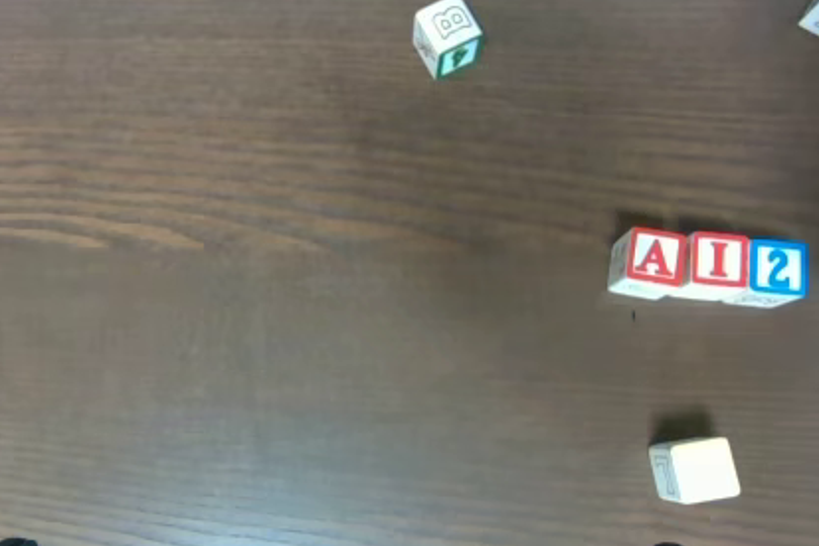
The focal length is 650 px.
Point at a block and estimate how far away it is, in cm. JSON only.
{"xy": [693, 463], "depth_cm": 32.8}
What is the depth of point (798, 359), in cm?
36.2
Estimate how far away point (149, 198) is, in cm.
40.0
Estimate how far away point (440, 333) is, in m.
0.377
